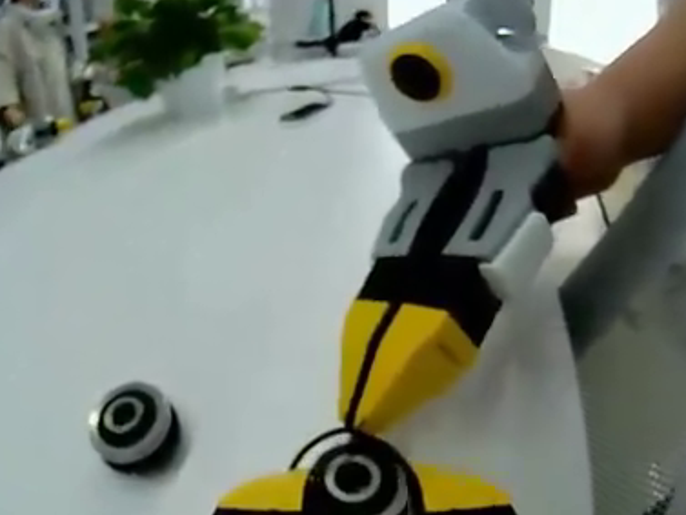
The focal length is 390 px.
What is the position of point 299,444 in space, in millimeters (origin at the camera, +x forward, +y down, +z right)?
(148, 78, -19)

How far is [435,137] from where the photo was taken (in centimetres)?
16.0

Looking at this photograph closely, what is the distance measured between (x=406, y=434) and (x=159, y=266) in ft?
0.69

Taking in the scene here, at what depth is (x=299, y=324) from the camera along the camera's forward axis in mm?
210

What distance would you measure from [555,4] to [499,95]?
18.220 ft

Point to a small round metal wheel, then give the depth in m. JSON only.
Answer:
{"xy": [357, 490], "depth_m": 0.111}

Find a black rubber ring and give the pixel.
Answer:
[353, 452]

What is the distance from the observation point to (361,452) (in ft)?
0.40

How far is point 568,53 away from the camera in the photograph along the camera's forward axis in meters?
3.88

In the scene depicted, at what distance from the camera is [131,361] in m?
0.19

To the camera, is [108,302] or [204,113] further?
[204,113]

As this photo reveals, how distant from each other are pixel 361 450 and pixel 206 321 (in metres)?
0.13

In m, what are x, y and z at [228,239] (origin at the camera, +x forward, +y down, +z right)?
(0.290, -0.015, -0.088)

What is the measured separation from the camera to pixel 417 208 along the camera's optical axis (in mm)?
167

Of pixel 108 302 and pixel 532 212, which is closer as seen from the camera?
pixel 532 212

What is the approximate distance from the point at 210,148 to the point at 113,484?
46.6 cm

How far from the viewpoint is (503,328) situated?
0.20 m

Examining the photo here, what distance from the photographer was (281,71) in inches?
50.22

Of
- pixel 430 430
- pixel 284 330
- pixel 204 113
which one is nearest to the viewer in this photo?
pixel 430 430
